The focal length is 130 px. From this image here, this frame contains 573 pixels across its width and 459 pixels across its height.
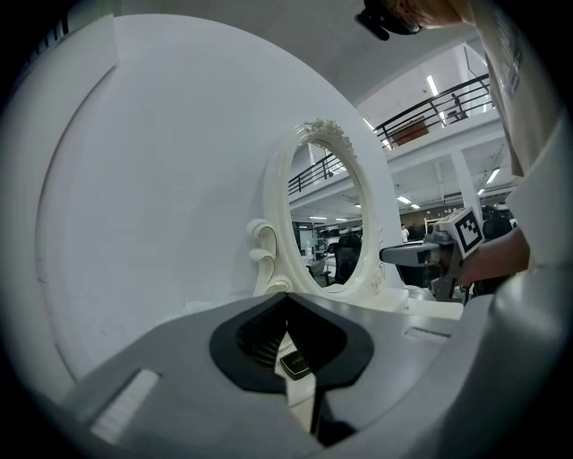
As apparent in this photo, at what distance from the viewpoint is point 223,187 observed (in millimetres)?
302

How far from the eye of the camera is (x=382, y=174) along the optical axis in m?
0.83

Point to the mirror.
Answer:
(326, 233)

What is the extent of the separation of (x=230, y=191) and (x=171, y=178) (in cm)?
14.5

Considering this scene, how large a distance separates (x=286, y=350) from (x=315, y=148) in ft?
2.20

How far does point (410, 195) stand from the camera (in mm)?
3868

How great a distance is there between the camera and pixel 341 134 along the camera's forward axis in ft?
1.60

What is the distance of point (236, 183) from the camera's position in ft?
1.05

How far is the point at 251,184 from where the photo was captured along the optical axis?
0.34m

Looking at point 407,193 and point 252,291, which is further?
point 407,193

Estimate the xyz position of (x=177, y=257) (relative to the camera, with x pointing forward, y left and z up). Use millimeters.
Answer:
(238, 232, -62)

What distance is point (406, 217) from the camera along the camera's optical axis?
4.70 metres

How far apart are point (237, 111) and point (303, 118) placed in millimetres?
271

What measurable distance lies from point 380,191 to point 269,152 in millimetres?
732

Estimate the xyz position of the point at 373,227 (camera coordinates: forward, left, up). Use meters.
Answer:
(0.584, -0.415, 0.007)

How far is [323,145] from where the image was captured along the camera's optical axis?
1.668 ft

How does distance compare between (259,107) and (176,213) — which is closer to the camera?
(176,213)
